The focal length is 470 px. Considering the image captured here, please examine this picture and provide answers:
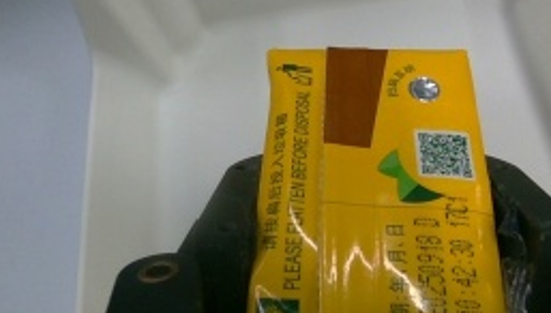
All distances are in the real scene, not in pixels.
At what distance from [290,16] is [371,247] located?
17.8cm

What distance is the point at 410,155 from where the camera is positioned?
0.269ft

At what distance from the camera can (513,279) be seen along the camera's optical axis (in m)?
0.073

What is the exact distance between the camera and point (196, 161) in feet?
0.700

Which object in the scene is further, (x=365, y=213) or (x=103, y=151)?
(x=103, y=151)

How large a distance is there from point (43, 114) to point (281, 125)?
19.1 centimetres

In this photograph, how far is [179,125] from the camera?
0.731 ft

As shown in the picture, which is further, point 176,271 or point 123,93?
point 123,93

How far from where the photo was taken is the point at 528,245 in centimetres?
7.1

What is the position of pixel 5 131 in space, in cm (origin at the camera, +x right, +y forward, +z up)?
(-12.7, 24.3, 1.1)

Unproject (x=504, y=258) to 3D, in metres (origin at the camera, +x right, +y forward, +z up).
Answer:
(0.040, 0.075, -0.018)

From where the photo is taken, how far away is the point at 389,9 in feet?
0.736

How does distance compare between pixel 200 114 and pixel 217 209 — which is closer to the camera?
pixel 217 209

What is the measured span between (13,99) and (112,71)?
0.071 metres

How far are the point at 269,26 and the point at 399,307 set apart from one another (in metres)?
0.187

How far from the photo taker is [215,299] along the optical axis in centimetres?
7.6

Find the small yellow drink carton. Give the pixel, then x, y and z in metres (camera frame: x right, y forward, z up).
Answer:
[376, 232], at (0.017, 0.076, -0.013)

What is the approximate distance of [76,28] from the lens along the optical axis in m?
0.263
